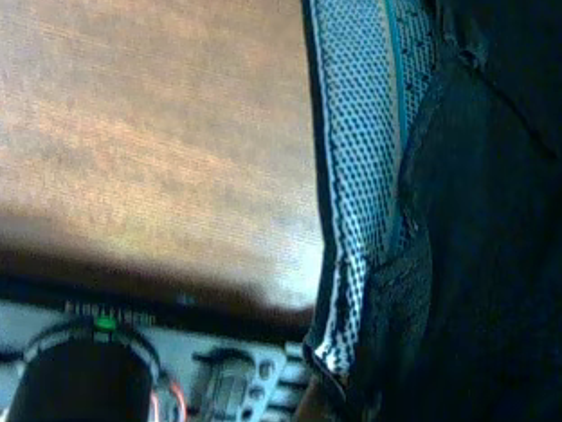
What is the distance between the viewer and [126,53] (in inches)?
10.69

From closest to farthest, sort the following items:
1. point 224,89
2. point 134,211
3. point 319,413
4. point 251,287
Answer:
1. point 319,413
2. point 224,89
3. point 134,211
4. point 251,287

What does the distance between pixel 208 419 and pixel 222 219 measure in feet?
0.409

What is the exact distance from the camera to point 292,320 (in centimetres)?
35.9

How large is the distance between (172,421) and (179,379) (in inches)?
1.33

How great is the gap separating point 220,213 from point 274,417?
14.0 cm

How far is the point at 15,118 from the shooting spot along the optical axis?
0.925 ft

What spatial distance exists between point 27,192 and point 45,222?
1.8 centimetres

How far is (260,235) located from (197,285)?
0.154ft

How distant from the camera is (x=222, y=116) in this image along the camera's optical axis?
29.0cm

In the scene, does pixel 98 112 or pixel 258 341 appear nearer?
pixel 98 112

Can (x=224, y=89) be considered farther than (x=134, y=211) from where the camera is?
No

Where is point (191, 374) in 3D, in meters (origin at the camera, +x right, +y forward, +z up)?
(-0.048, 0.336, -0.090)

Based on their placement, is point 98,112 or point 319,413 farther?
point 98,112

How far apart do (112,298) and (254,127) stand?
0.125m

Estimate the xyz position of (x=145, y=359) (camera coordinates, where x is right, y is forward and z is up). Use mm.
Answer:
(-69, 315, -76)

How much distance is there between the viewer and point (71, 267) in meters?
0.323

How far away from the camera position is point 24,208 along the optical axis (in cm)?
30.4

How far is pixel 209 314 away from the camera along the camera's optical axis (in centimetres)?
34.8

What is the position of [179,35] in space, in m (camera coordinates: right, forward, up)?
(-0.045, 0.269, 0.079)

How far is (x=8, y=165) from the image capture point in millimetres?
292

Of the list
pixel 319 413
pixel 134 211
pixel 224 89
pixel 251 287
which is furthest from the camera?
pixel 251 287

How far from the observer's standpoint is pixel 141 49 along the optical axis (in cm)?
27.1
